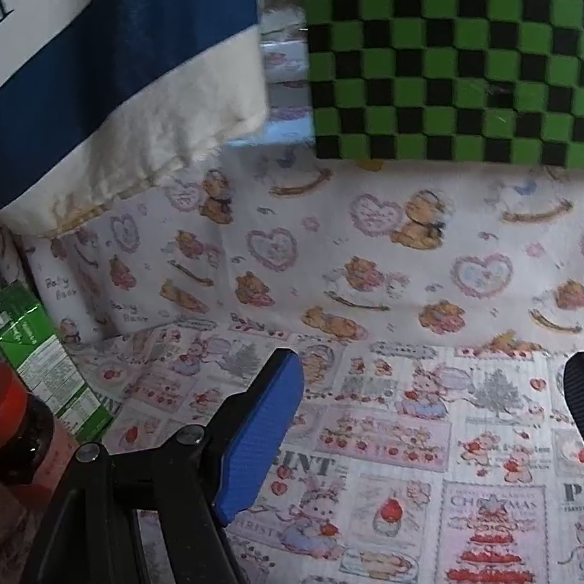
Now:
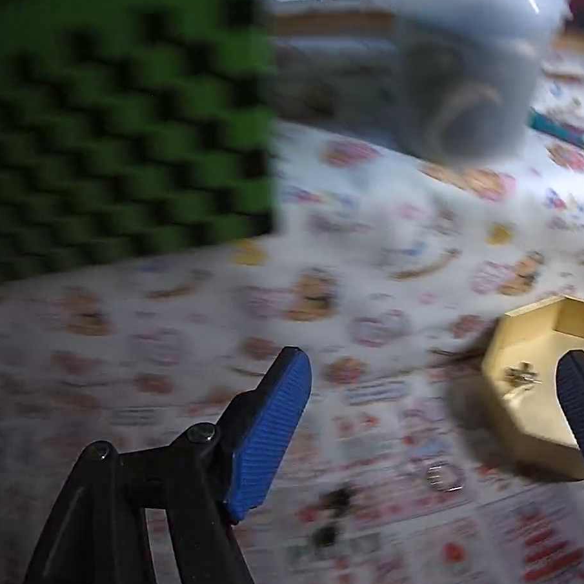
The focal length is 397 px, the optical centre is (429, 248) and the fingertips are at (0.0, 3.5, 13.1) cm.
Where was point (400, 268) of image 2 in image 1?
out of view
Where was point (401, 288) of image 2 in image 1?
out of view
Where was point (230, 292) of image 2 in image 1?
[581, 229]
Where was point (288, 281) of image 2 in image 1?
out of view
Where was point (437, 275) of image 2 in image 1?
out of view
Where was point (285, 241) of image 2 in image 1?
out of view
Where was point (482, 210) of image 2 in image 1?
out of view
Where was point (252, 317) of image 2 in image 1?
out of view
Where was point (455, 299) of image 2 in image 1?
out of view
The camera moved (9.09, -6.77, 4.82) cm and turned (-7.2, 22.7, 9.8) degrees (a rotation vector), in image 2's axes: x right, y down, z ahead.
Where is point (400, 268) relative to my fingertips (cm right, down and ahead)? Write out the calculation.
In image 1: out of view, so can't triangulate
Depth by eye ≈ 20.9 cm
Right of the camera = (x - centre x) * depth / focal length = (400 - 429) * 20.9 / 397 = -1.5 cm
Down from the camera = (y - centre y) * depth / focal length = (268 - 248) * 20.9 / 397 = 1.1 cm
Offset = (right, down, depth) - fingertips = (-1.5, 1.1, 20.9) - (0.0, 3.5, 13.1) = (-1.5, -2.4, 7.8) cm
Between the fingers? no
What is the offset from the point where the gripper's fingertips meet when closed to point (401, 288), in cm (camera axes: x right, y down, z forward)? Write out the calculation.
In image 1: out of view, so can't triangulate
Depth by eye ≈ 21.9 cm
Right of the camera = (x - centre x) * depth / focal length = (401 - 429) * 21.9 / 397 = -1.5 cm
Down from the camera = (y - centre y) * depth / focal length = (288 - 248) * 21.9 / 397 = 2.2 cm
Offset = (right, down, depth) - fingertips = (-1.5, 2.2, 21.9) - (0.0, 3.5, 13.1) = (-1.5, -1.3, 8.8) cm
Between the fingers? no
